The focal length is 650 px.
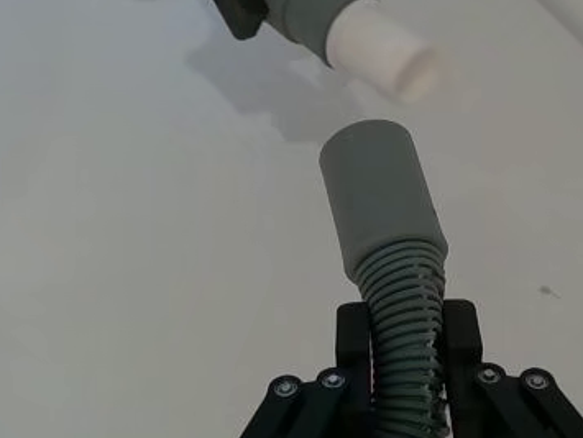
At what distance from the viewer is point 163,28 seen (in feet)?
1.227

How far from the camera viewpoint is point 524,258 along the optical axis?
0.284 meters

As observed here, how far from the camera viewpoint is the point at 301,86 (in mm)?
350

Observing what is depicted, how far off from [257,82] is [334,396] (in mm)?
238

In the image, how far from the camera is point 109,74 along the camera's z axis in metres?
0.349

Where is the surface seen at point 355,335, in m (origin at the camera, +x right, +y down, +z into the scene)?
(0.015, 0.028, 0.153)

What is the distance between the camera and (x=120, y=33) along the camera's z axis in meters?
0.371

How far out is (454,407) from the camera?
139 millimetres

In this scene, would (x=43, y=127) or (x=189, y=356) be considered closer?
(x=189, y=356)

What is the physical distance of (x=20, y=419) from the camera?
0.232 metres

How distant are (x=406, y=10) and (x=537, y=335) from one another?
231 mm

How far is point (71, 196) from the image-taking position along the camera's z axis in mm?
299

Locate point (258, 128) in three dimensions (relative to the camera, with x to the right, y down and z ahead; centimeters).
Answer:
(-1.5, -4.5, 32.9)

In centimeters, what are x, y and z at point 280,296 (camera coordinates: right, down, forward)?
(-0.4, 3.2, 27.1)

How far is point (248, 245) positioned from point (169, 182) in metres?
0.050

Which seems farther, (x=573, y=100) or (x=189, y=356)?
(x=573, y=100)

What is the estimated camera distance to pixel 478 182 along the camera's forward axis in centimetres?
31.2

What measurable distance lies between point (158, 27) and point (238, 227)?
0.147 metres

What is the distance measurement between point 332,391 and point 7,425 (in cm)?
14.1

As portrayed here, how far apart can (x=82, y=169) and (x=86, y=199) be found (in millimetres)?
18

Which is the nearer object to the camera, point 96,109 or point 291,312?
point 291,312
